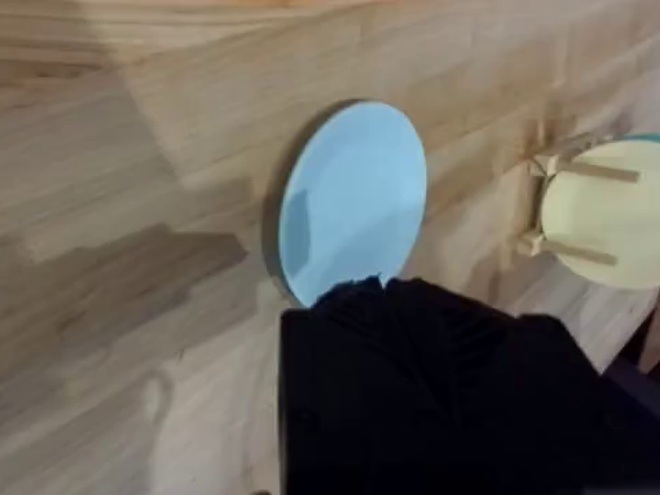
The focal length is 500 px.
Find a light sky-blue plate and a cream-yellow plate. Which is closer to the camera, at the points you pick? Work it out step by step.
Light sky-blue plate: pixel (355, 200), depth ≈ 26.7 cm
Cream-yellow plate: pixel (629, 213), depth ≈ 37.8 cm
Compare the depths: 26.7 < 37.8
Answer: light sky-blue plate
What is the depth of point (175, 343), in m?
0.22
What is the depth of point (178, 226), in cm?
20.7
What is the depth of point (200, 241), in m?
0.22
